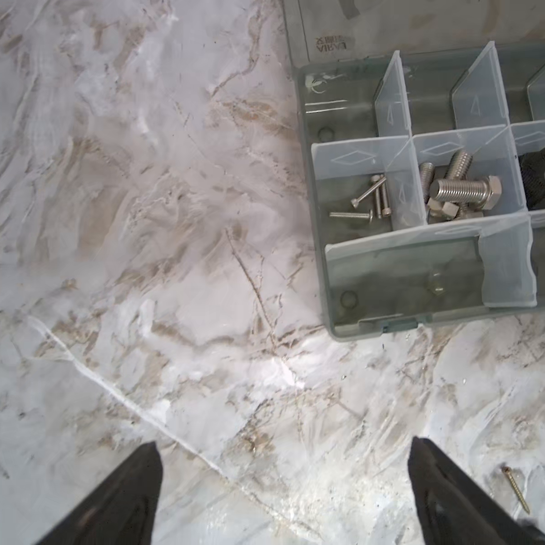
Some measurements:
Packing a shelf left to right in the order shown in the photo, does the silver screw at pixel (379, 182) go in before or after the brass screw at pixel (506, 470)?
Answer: before
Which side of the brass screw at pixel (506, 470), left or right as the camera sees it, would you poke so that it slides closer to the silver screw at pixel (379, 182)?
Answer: right
